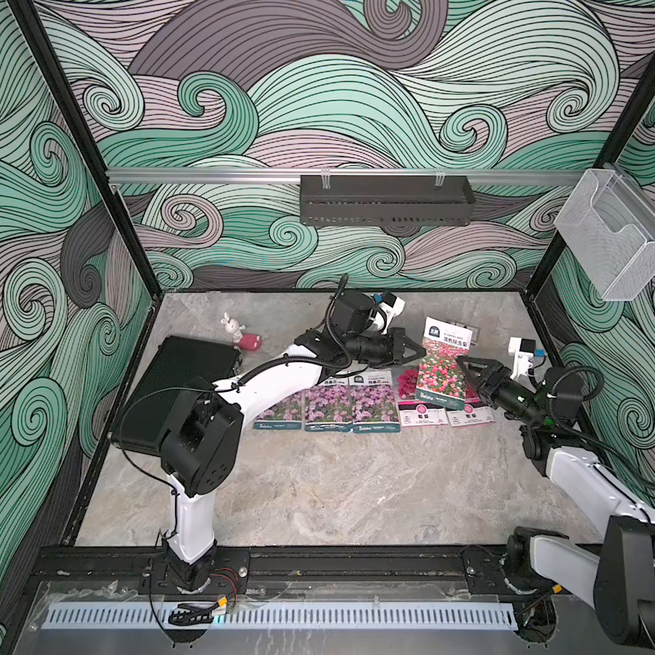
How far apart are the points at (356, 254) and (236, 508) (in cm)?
74.7
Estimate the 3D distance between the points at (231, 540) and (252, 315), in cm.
60.0
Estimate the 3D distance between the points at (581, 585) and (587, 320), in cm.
70.4
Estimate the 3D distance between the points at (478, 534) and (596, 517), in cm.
35.0
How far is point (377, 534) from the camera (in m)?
0.797
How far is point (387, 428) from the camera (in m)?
0.941
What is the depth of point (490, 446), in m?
0.917
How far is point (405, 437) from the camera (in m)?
0.931
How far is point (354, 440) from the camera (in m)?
0.927
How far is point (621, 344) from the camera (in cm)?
91.0
